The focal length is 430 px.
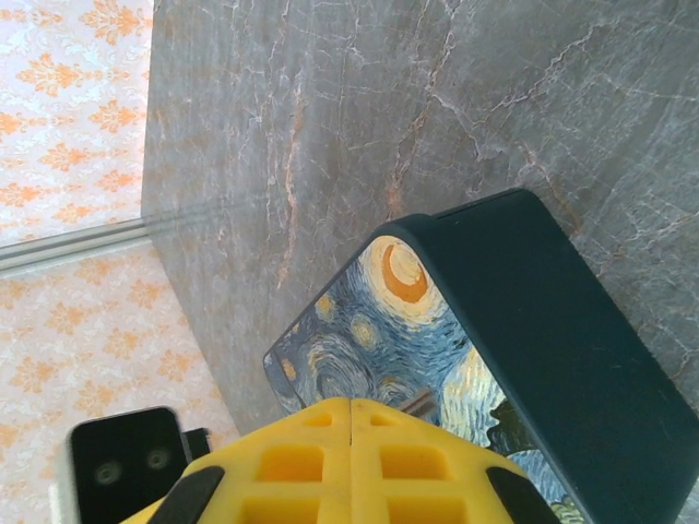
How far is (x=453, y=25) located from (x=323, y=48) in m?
0.09

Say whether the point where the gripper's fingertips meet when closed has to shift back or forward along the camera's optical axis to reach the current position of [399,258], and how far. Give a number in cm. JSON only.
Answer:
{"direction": "forward", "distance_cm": 4.3}

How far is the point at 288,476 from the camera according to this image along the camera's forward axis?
73mm

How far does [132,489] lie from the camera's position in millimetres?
158

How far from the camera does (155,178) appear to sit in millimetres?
602

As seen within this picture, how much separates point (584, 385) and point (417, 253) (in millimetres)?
67

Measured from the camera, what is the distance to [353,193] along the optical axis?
26.8 cm

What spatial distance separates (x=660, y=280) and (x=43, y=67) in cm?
56.5

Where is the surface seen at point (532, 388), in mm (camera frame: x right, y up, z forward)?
(51, -37, 122)

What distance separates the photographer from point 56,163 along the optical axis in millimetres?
570

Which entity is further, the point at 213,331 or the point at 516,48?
the point at 213,331

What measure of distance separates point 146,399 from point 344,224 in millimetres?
576

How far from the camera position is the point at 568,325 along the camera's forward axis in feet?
0.47

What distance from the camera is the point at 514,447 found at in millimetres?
122

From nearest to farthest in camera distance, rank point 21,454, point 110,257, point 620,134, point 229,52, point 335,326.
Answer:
point 620,134 → point 335,326 → point 229,52 → point 21,454 → point 110,257

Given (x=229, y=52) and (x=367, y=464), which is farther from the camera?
(x=229, y=52)

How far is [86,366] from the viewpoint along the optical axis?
2.202 ft

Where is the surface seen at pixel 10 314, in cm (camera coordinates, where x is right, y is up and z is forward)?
(-53.4, -8.8, 65.8)

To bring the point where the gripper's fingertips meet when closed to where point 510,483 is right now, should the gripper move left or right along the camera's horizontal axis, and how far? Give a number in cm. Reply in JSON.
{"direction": "right", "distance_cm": 2.2}

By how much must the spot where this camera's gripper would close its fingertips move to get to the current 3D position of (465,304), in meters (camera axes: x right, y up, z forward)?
(0.033, 0.022, 0.033)

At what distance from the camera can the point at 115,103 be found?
0.53m

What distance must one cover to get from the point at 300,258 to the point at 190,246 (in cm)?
28.4

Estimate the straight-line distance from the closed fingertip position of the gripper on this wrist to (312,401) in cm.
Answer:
13.7

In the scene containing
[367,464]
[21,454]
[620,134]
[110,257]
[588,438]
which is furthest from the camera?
[110,257]

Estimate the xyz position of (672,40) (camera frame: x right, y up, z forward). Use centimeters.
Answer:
(9.6, 6.6, 12.8)

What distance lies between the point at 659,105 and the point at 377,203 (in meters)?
0.15

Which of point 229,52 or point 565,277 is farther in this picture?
point 229,52
